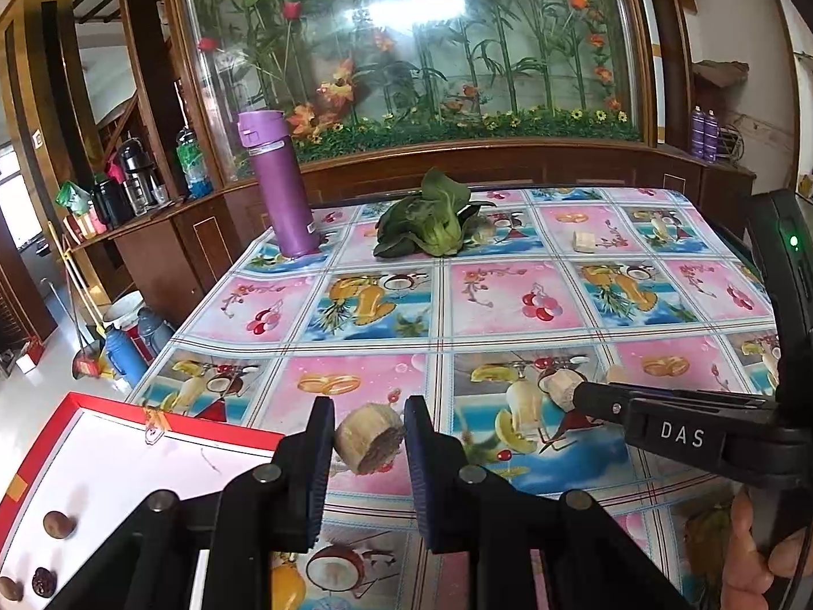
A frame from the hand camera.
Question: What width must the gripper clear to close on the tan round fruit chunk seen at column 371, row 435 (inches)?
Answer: About 1.0 in

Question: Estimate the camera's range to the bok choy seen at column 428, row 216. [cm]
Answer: About 38.3 cm

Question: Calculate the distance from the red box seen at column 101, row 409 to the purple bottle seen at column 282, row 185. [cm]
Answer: About 35.9 cm

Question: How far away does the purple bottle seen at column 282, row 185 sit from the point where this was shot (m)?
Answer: About 0.452 m

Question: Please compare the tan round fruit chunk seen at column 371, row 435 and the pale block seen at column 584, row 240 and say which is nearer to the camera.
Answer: The tan round fruit chunk

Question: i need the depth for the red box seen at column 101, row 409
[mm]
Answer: About 262 mm

